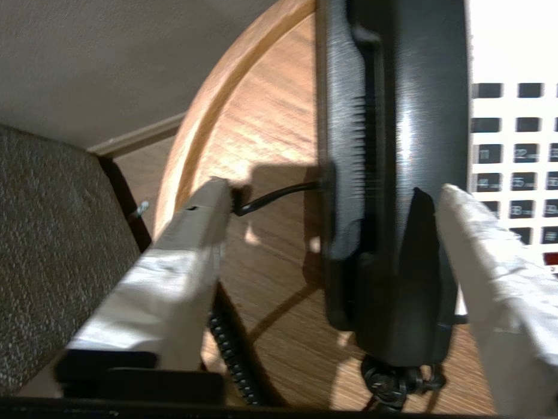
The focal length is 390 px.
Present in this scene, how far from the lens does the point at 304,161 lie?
23.2 centimetres

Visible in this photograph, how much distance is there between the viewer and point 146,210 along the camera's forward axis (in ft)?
2.736

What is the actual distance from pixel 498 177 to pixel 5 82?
0.453m

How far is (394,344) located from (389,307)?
17mm

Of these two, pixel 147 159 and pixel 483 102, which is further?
pixel 147 159

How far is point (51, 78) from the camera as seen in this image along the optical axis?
0.431 metres

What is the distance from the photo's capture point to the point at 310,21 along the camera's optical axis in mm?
222

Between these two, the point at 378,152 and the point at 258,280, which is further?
the point at 258,280

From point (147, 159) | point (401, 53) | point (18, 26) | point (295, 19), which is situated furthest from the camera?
point (147, 159)

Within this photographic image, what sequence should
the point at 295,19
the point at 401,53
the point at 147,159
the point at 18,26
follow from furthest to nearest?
the point at 147,159 → the point at 18,26 → the point at 295,19 → the point at 401,53

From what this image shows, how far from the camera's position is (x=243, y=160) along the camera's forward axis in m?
0.234

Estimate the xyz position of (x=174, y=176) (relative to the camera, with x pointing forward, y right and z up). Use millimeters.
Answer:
(232, -60, 19)

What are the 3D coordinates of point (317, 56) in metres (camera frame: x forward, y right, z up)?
(0.215, 0.022, 0.085)

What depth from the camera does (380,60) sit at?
171mm

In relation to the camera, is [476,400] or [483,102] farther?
[476,400]

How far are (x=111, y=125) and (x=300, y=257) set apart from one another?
20.11 inches

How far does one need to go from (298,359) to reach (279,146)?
5.20 inches

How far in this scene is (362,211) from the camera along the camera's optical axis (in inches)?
7.84

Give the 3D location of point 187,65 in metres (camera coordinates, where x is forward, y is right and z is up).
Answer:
(0.528, -0.120, 0.191)

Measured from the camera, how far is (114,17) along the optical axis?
1.208 ft

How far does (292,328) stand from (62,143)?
466mm

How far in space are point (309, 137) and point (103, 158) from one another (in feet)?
2.077

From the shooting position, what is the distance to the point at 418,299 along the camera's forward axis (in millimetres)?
170
